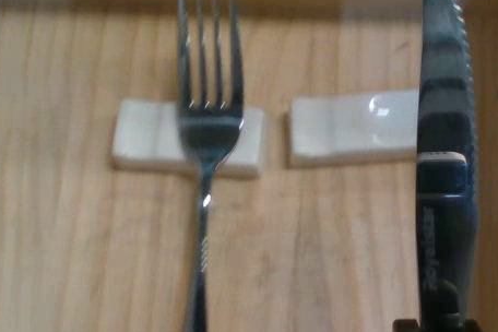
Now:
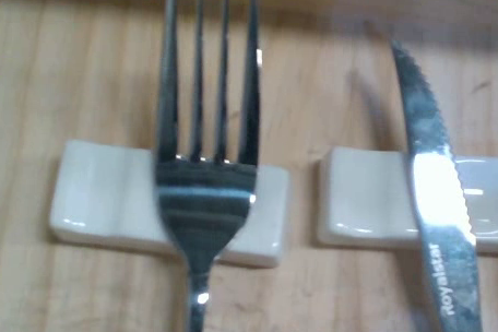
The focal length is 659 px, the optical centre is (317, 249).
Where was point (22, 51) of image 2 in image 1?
[93, 48]
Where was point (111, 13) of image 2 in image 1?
[149, 18]
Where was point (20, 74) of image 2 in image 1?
[93, 63]
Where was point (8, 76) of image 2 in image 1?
[85, 65]
